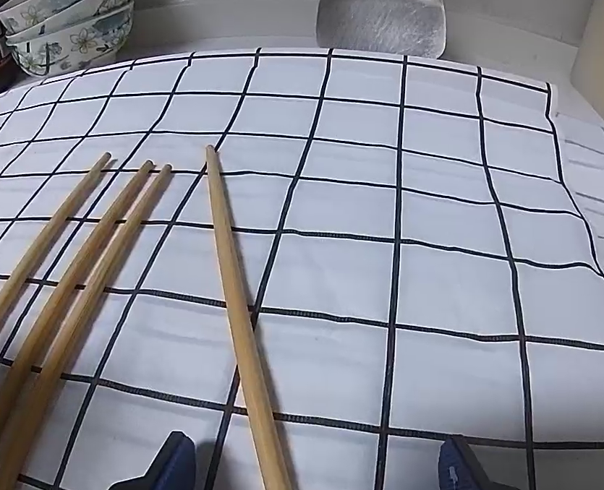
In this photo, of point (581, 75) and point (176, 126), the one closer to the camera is point (176, 126).
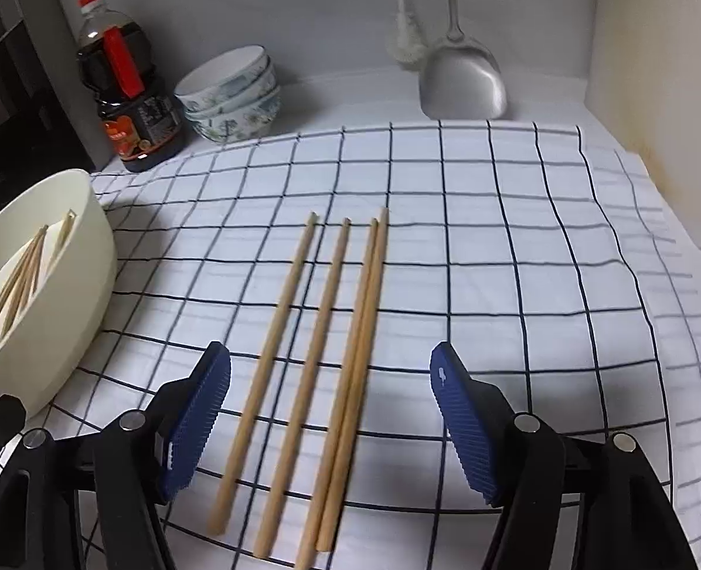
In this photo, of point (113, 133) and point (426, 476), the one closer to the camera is point (426, 476).
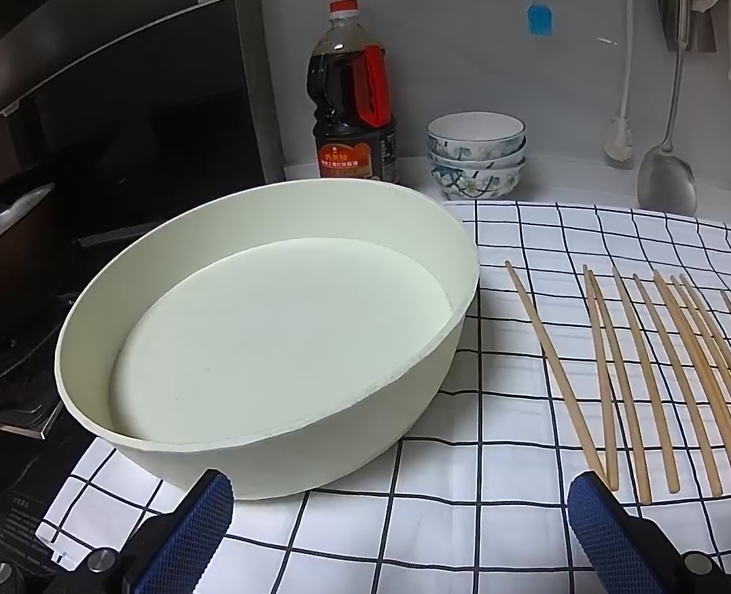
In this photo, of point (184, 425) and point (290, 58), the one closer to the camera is point (184, 425).
